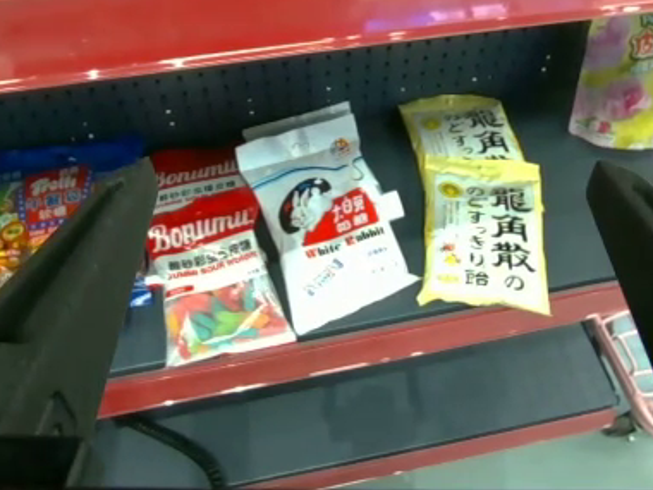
Give me the width of the white packet near (306, 172), please. (in meters)
0.121
What is the maximum extent of the white packet near (306, 172), in meters?
0.207
Estimate how far from the lens the white packet near (306, 172) is. (in meters)
0.622
